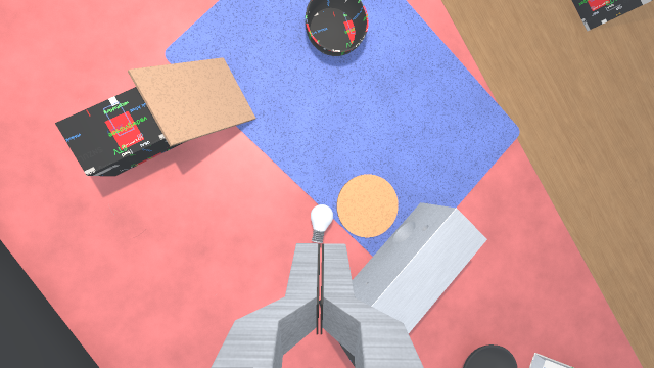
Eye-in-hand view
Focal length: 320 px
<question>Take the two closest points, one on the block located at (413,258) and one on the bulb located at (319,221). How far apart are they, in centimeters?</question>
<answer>7.6 cm</answer>
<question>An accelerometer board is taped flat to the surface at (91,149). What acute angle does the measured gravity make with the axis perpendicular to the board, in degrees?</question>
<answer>0 degrees</answer>
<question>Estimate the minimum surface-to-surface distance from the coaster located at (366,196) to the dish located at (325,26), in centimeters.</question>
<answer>17.0 cm</answer>
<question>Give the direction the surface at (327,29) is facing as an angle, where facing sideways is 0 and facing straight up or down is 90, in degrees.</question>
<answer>90 degrees</answer>
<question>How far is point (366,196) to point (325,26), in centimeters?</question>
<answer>25.3 cm</answer>
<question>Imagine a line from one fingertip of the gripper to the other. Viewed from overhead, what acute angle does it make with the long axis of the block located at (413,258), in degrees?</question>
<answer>48 degrees</answer>
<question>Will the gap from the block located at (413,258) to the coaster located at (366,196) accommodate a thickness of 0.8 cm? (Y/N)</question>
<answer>Y</answer>
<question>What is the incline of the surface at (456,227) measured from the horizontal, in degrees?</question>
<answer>0 degrees</answer>
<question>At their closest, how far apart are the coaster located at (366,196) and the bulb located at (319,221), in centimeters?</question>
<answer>1.2 cm</answer>
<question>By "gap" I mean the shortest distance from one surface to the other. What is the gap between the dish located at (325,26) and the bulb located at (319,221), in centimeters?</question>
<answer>20.7 cm</answer>
